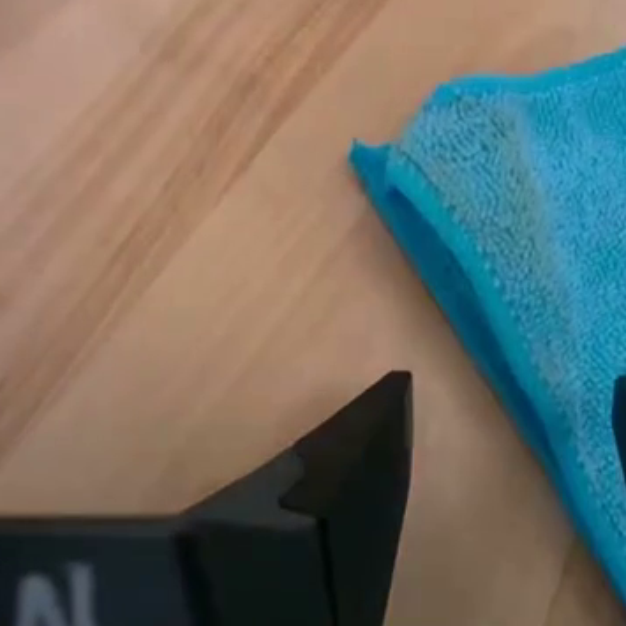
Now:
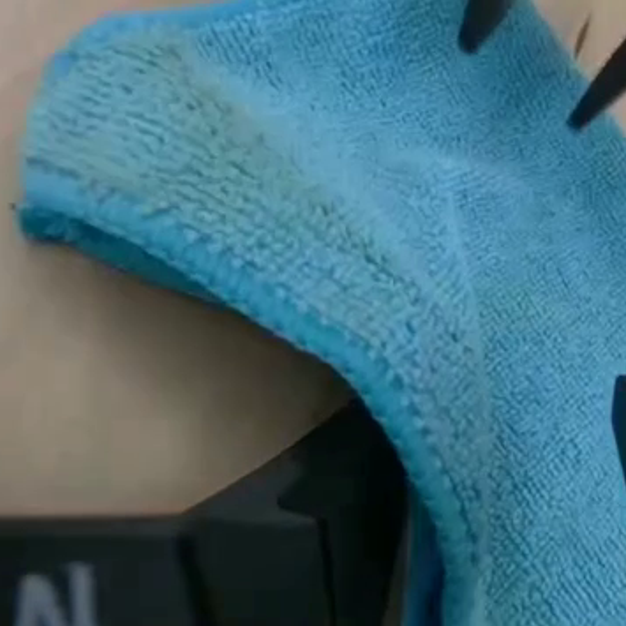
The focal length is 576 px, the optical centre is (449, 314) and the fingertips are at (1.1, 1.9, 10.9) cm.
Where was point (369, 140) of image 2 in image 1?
out of view
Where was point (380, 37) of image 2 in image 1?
out of view
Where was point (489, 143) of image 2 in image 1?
out of view
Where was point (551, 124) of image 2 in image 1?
out of view
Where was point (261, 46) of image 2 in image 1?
[564, 111]
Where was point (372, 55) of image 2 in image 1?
out of view
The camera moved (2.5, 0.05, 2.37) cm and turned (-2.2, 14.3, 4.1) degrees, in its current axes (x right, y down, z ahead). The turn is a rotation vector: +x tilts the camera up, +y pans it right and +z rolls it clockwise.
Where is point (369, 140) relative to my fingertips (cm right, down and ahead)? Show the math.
Match in image 1: out of view, so can't triangulate
Estimated depth: about 12.1 cm
Right of the camera = (x - centre x) * depth / focal length = (369 - 449) * 12.1 / 576 = -1.7 cm
Down from the camera = (y - centre y) * depth / focal length = (140 - 314) * 12.1 / 576 = -3.7 cm
From the fingertips = (right, down, depth) - fingertips = (-1.7, -3.7, 12.1) - (1.1, 1.9, 10.9) = (-2.8, -5.6, 1.2) cm
Would closing now pinch that exact spot? no
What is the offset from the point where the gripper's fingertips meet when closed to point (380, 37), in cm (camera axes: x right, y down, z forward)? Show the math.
Match in image 1: out of view, so can't triangulate
Estimated depth: about 12.9 cm
Right of the camera = (x - centre x) * depth / focal length = (380 - 449) * 12.9 / 576 = -1.5 cm
Down from the camera = (y - centre y) * depth / focal length = (37 - 314) * 12.9 / 576 = -6.2 cm
From the fingertips = (right, down, depth) - fingertips = (-1.5, -6.2, 12.9) - (1.1, 1.9, 10.9) = (-2.6, -8.1, 2.0) cm
Would closing now pinch that exact spot? no
